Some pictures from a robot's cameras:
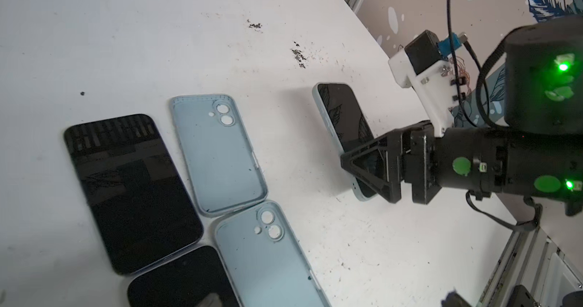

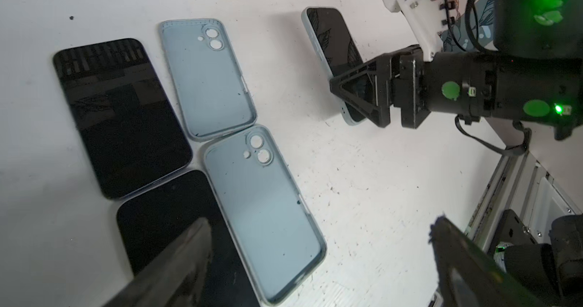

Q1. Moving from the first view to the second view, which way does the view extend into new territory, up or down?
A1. Down

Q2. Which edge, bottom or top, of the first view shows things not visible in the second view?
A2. Top

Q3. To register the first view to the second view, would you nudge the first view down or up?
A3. Up

